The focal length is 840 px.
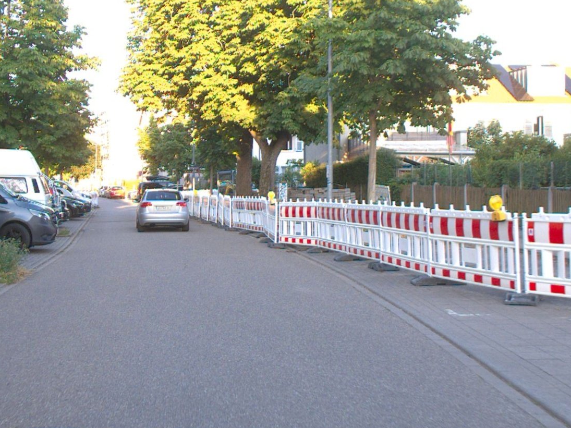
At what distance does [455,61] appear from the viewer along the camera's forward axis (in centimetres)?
2080

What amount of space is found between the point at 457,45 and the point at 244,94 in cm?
1866

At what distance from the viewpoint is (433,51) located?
19.0 meters

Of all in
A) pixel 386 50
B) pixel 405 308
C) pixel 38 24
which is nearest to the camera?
pixel 405 308

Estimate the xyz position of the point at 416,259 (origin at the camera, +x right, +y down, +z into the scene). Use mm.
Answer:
(2081, 680, 13574)

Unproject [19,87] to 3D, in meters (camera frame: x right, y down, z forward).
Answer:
(-7.98, -3.60, 24.73)

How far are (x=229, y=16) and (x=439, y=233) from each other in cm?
2339

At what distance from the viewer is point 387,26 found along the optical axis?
19679 millimetres

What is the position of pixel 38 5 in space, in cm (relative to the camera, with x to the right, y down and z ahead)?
(-763, -612, 2545)

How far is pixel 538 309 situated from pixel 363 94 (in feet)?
35.3

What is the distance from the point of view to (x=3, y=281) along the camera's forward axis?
42.0ft

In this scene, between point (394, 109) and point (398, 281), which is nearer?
point (398, 281)

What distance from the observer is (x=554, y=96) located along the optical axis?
53835 mm

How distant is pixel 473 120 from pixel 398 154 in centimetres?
1105

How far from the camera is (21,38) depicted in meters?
25.8

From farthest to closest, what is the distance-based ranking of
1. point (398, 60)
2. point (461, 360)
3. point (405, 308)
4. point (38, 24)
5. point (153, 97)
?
point (153, 97)
point (38, 24)
point (398, 60)
point (405, 308)
point (461, 360)

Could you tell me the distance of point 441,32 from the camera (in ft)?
66.4

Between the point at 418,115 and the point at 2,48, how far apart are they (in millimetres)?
12825

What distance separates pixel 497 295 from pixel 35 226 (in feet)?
36.9

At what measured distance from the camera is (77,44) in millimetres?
27050

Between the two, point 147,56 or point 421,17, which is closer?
point 421,17

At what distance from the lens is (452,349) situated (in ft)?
25.8

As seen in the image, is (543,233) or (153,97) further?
(153,97)
